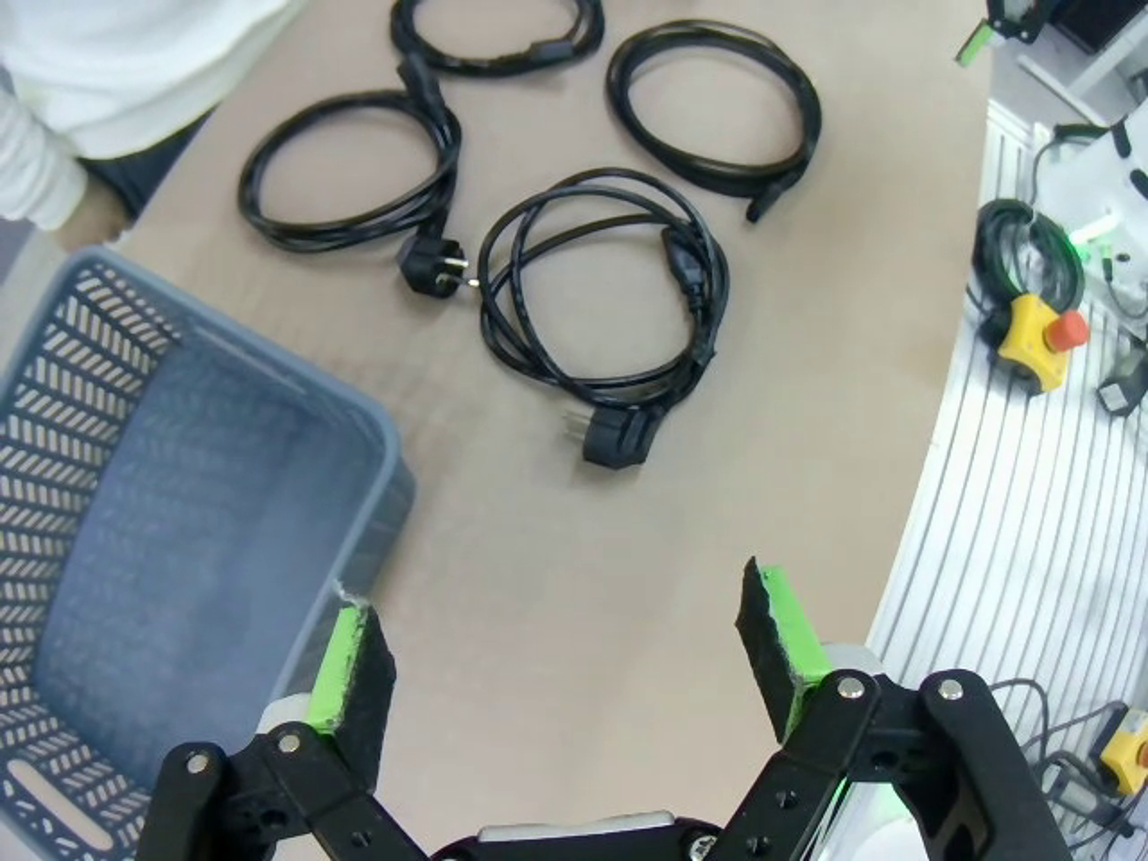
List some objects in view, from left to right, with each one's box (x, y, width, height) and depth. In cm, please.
1. blue plastic basket: [0, 249, 414, 612]; 36.2 cm
2. coiled black power cable: [237, 57, 231, 241]; 37.5 cm
3. coiled black power cable: [391, 0, 213, 79]; 44.0 cm
4. coiled black power cable: [477, 169, 253, 301]; 37.4 cm
5. coiled black power cable: [606, 20, 217, 202]; 43.3 cm
6. coiled black power cable: [974, 199, 111, 115]; 61.0 cm

